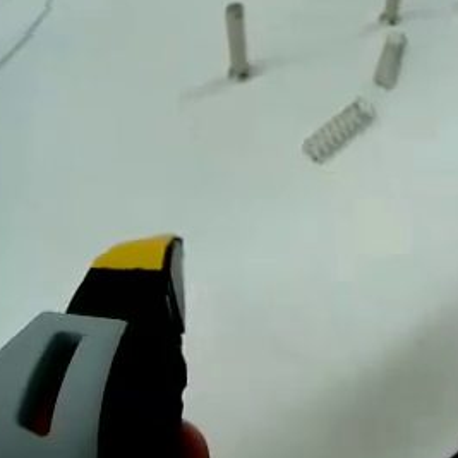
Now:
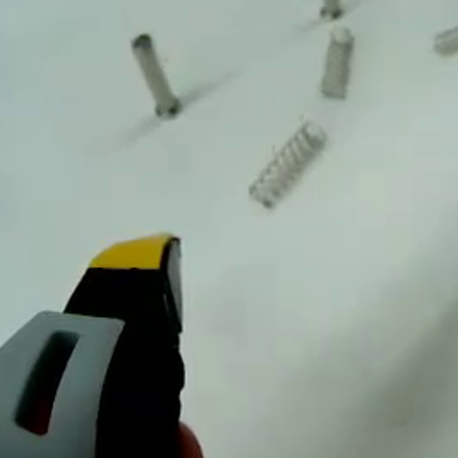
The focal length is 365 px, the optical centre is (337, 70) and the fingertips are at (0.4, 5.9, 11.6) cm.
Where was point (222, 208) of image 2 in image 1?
[277, 158]
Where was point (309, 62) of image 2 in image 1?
[366, 56]
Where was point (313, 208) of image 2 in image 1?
[355, 169]
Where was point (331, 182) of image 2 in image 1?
[374, 151]
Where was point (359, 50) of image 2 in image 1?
[410, 53]
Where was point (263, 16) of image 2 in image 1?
[330, 13]
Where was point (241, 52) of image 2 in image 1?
[308, 39]
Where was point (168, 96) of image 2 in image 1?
[243, 62]
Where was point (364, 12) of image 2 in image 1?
[418, 23]
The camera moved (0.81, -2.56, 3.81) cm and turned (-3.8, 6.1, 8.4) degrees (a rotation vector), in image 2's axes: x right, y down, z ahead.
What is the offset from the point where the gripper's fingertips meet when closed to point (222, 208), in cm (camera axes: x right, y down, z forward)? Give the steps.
Match in image 1: (277, 158)
Lens distortion: too large to triangulate
Depth ≈ 17.0 cm
Right of the camera ≈ -5.9 cm
Down from the camera ≈ 7.0 cm
From the fingertips = (right, down, depth) − fingertips = (-5.9, 7.0, 17.0) − (0.4, 5.9, 11.6) = (-6.3, 1.1, 5.4) cm
Between the fingers? no
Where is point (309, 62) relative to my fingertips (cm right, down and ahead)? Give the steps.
Match in image 1: (366, 56)
Lens distortion: small
Without the rotation = (366, 56) rotated by (3.8, -6.1, -8.4) degrees = (323, 31)
Disparity in y = 31 − 62 = -31 px
Pixels from centre = 31 − 70 = -39 px
Depth = (focal length × move down − pixels from centre × move ahead) / disparity = (365 × (-2.56) − (-39) × 3.81) / (-31) = (-934.4 − (-148.59)) / (-31) = -785.81 / (-31) = 25.3 cm
Right of the camera = (x − centre x) × depth / focal length = (309 − 337) × 25.3 / 365 = -1.9 cm
Down from the camera = (y − centre y) × depth / focal length = (62 − 70) × 25.3 / 365 = -0.6 cm
From the fingertips = (right, down, depth) − fingertips = (-1.9, -0.6, 25.3) − (0.4, 5.9, 11.6) = (-2.3, -6.5, 13.7) cm
Between the fingers? no
